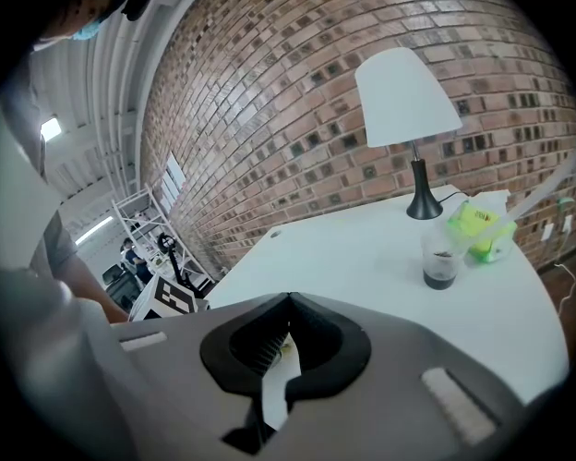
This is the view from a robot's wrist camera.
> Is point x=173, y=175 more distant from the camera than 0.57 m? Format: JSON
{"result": true}
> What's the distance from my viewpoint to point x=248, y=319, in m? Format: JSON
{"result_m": 0.067}
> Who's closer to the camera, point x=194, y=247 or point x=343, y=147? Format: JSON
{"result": "point x=343, y=147"}
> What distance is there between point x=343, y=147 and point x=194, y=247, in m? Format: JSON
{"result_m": 2.132}
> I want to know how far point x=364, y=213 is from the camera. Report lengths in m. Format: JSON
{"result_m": 0.423}
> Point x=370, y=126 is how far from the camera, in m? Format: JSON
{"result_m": 0.220}
